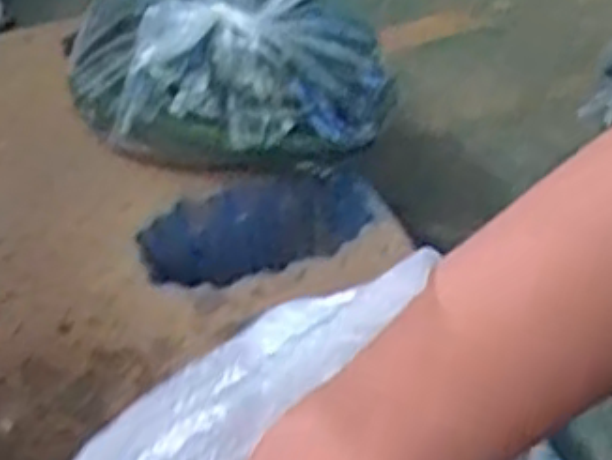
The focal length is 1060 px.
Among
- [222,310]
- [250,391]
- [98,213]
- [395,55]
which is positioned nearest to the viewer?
[250,391]

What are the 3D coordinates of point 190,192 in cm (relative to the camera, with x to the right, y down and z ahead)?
(-12.0, -3.9, 110.8)

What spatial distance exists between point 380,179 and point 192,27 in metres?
0.421

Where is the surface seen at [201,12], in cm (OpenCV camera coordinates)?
(-10.3, -21.6, 105.2)

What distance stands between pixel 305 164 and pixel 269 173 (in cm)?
3.9

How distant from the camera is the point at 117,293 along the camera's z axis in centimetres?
99.5

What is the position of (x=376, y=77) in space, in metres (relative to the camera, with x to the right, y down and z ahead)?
(0.073, -0.159, 1.100)

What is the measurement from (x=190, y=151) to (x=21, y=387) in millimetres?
289

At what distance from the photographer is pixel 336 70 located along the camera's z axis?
3.517 feet

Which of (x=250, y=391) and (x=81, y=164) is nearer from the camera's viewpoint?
(x=250, y=391)

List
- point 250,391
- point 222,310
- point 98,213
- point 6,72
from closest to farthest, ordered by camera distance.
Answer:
point 250,391 → point 222,310 → point 98,213 → point 6,72

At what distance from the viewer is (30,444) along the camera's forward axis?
873 mm

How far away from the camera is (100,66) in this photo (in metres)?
1.122

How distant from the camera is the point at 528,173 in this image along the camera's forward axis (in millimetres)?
1415

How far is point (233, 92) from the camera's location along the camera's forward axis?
1046 mm

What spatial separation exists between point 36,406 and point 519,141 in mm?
797

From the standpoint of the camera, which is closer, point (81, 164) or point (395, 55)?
point (81, 164)

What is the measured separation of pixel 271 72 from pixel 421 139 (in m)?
0.360

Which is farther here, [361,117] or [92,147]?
[92,147]

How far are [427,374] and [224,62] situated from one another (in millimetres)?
781

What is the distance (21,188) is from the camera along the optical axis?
1112mm

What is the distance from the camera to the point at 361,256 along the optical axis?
103.0cm

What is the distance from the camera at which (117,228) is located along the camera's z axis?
1.088 meters
